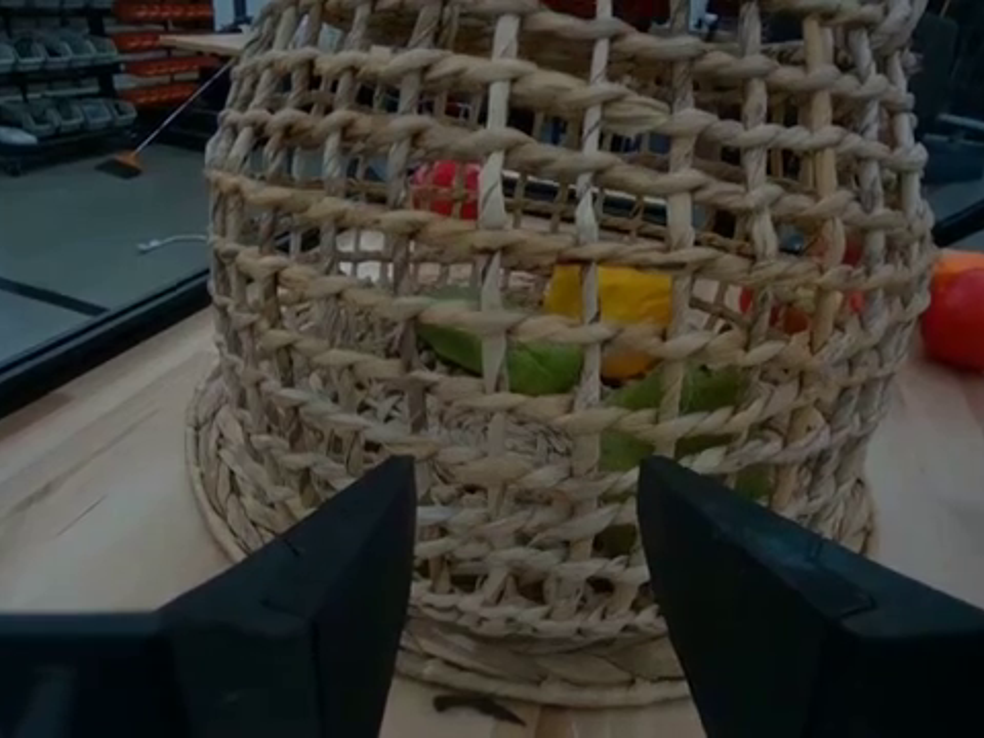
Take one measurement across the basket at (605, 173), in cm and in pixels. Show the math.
Real size ≈ 25.0 cm
Edges: (220, 353), (905, 353)
Apparent size = 905 - 220 = 685 px
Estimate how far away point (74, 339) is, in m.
0.403
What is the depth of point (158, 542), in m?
0.289
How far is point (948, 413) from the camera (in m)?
0.459
